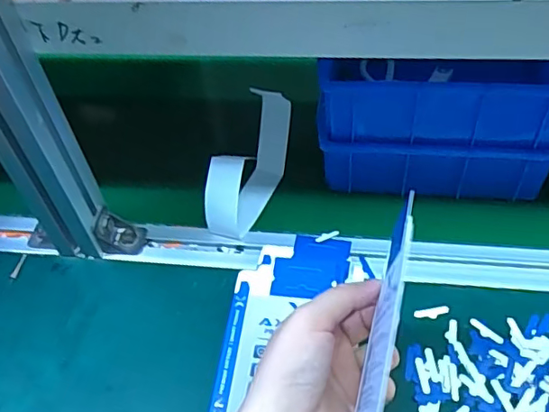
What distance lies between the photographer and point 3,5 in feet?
1.099

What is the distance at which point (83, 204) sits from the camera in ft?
1.459

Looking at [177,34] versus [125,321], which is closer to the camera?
[177,34]

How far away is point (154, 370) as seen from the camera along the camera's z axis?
15.92 inches

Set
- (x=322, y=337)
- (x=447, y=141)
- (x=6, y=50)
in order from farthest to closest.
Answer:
(x=447, y=141) > (x=6, y=50) > (x=322, y=337)

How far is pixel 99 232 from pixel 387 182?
25.2 cm

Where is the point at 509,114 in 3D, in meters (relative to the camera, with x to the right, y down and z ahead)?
(0.179, -0.069, 0.418)

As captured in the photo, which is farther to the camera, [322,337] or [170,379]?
[170,379]

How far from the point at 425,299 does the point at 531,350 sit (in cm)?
8.1

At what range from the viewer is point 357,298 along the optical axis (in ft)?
1.071

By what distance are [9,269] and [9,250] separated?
0.021m

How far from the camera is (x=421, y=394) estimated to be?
0.377 metres

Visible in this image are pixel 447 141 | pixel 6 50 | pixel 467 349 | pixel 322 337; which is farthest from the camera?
pixel 447 141

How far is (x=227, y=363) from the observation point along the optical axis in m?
0.380

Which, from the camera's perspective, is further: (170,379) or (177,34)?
(170,379)

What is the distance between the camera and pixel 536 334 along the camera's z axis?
1.310ft

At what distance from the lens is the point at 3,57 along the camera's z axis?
0.341 meters

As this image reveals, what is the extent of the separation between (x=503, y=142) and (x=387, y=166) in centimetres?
9.3

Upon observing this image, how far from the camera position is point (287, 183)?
52.6 cm

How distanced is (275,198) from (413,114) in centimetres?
15.0

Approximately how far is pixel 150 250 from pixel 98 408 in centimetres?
14.1

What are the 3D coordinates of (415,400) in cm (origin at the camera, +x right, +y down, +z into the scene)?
(9.7, 13.4, 37.6)

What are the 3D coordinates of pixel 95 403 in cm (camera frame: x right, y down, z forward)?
(-13.0, 14.3, 39.6)
